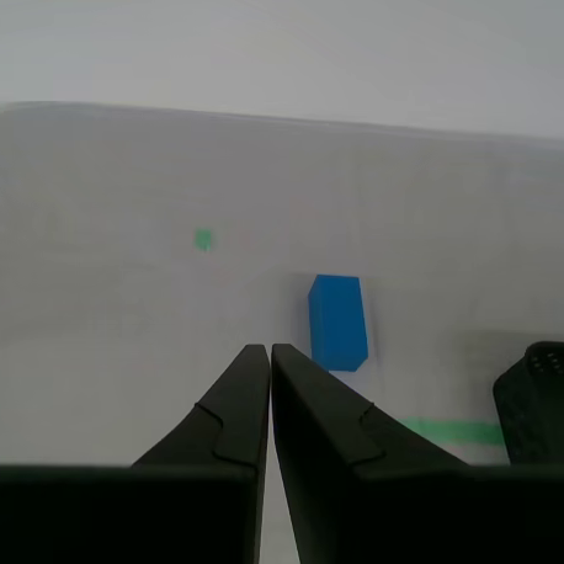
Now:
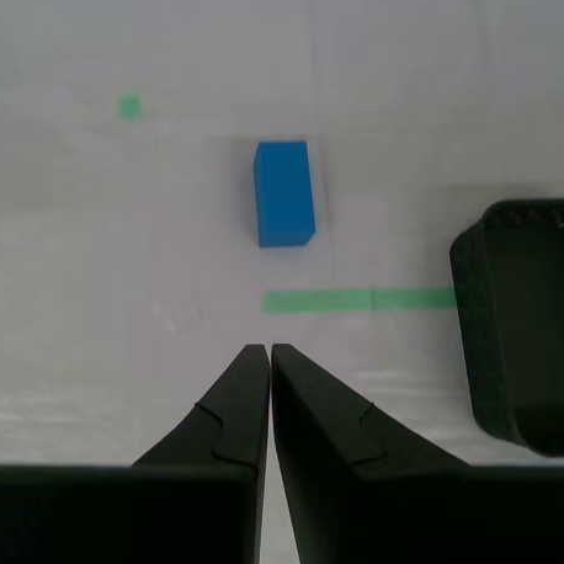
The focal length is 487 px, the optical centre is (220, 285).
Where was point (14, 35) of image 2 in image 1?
[115, 177]
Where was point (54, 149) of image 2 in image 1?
[136, 266]
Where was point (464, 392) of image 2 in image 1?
hidden
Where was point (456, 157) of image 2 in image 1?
[491, 306]
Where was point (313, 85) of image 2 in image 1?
[362, 236]
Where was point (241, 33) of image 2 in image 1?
[302, 192]
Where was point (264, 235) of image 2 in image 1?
[319, 356]
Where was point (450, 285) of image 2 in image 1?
[496, 422]
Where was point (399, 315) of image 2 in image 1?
[448, 447]
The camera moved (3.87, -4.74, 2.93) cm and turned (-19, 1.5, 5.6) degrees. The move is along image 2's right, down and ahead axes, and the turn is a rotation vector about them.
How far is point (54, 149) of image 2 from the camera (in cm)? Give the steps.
Same point in image 1: (136, 266)
Lens distortion: small
With the camera's turn undone = (136, 266) rotated by (19, -1.5, -5.6) degrees = (107, 105)
Disparity in x = 107 − 54 = 53 px
Pixels from centre = 107 − 220 = -113 px
Depth = (focal length × move right − pixels from centre × move ahead) / disparity = (487 × 3.87 − (-113) × 2.93) / 53 = (1884.69 − (-331.09)) / 53 = 2215.78 / 53 = 41.8 cm
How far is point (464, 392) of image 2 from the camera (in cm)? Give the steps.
Same point in image 1: hidden, so can't triangulate
Estimated depth ≈ 39.3 cm
